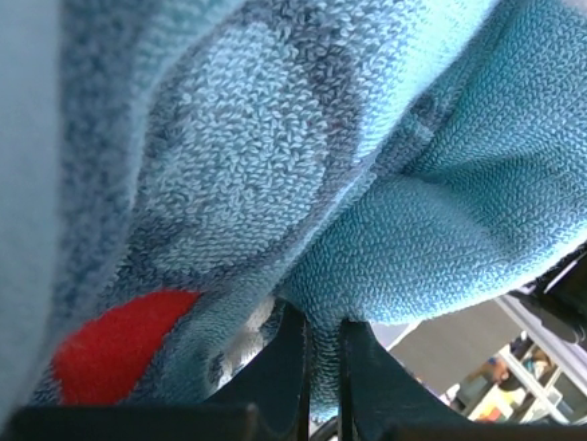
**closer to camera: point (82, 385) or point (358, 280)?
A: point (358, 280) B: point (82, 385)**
B

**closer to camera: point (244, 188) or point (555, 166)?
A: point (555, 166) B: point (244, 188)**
B

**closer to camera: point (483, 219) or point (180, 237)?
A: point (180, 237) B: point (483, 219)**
A

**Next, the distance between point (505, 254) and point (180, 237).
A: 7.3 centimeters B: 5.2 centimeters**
A

